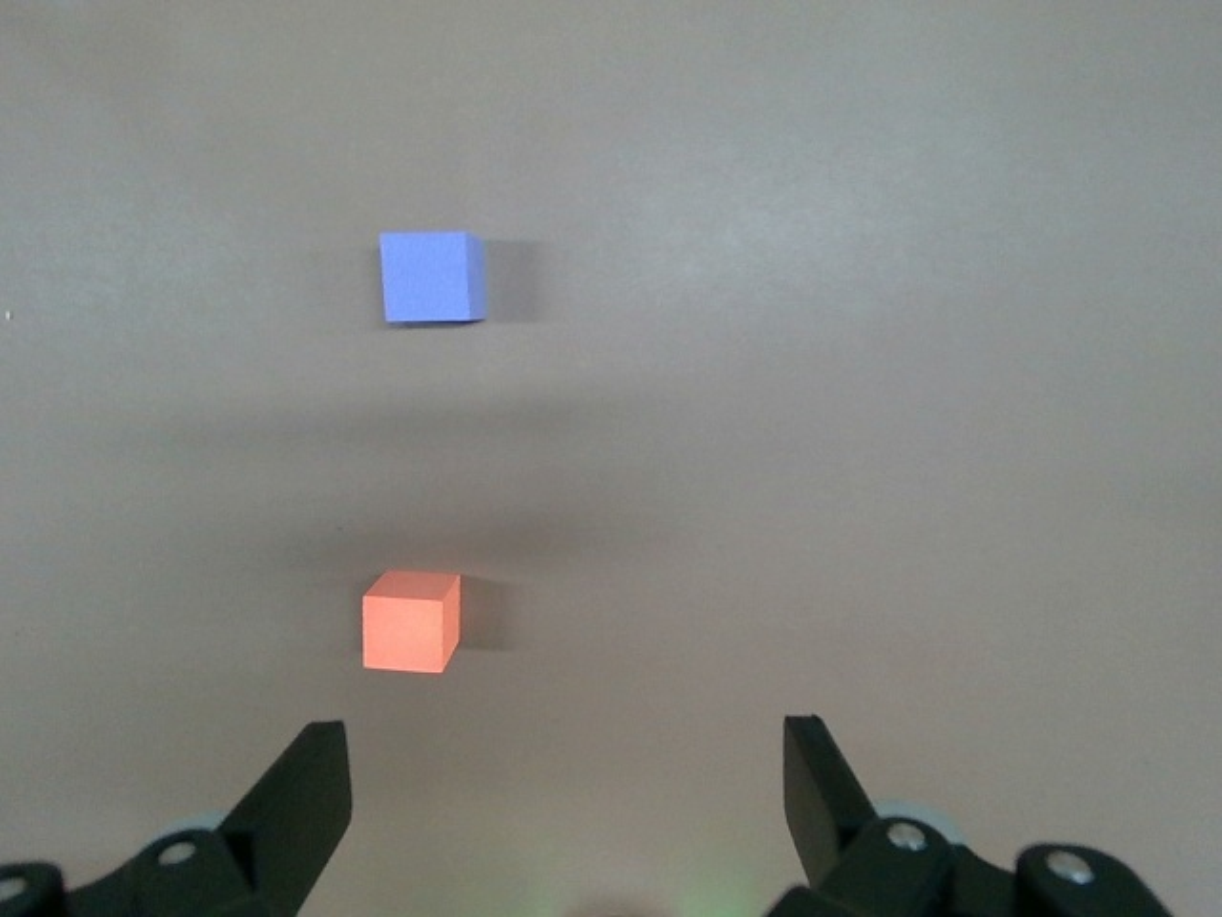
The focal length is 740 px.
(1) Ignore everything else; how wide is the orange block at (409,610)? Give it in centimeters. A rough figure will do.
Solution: I'd say 7 centimeters.
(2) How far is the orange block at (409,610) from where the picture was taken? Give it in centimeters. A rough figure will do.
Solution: About 57 centimeters.
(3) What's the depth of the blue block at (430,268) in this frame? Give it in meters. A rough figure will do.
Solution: Maybe 0.51 meters.
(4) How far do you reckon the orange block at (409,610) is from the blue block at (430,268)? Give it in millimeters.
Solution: About 255 millimeters.
